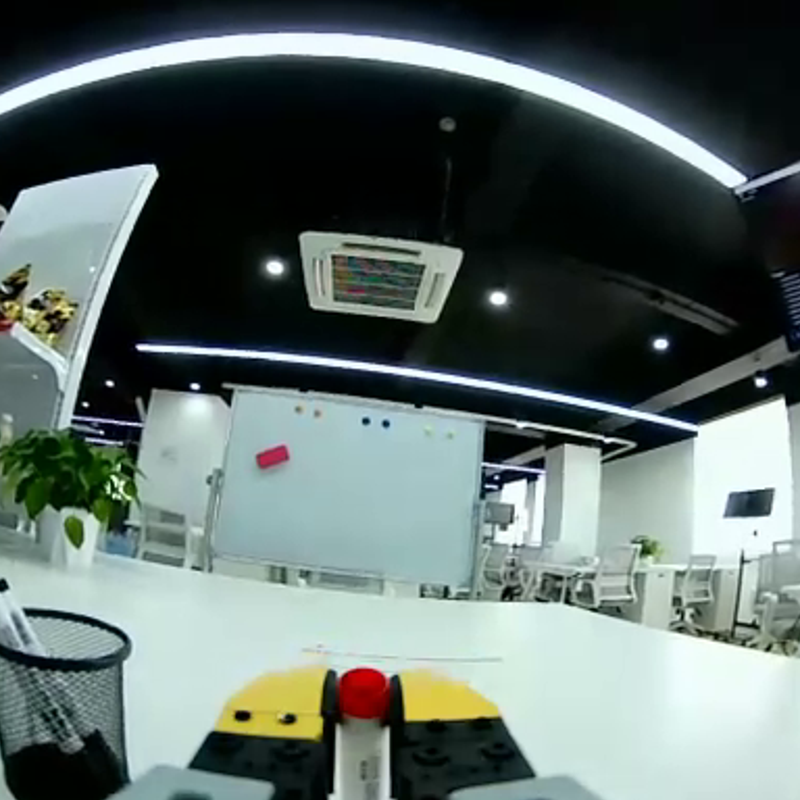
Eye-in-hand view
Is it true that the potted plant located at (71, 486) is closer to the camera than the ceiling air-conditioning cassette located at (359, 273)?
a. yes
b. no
a.
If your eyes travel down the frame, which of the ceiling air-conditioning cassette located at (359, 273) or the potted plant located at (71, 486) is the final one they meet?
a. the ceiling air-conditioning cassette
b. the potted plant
b.
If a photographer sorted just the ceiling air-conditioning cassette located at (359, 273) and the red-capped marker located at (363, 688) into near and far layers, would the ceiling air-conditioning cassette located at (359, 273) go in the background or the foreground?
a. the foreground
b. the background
b.
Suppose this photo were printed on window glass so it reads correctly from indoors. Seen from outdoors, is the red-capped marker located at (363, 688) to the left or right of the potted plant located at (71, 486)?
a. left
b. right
a.
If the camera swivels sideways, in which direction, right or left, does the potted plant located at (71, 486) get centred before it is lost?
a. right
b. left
b.
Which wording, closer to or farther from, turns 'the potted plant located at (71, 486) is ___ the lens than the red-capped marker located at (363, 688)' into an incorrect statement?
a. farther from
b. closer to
b.
